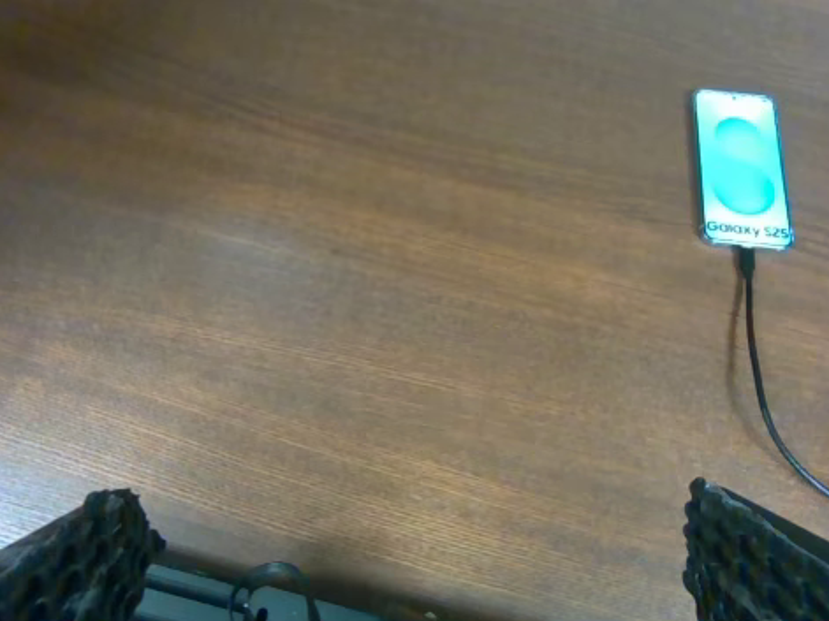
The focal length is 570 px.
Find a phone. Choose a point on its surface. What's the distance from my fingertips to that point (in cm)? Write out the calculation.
Where the fingertips would meet: at (418, 519), depth ~ 9.5 cm
Phone: at (745, 208), depth ~ 45.3 cm
Ahead = object depth - fingertip depth = 45.3 - 9.5 = 35.8 cm
Right of the fingertips ~ 25.8 cm
Down from the fingertips ~ -12.1 cm
Distance = sqrt(ahead**2 + right**2 + down**2) = sqrt(35.8**2 + 25.8**2 + (-12.1)**2) = 45.8 cm
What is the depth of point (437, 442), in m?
0.39
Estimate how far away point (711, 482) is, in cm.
38.7
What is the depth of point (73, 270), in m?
0.42
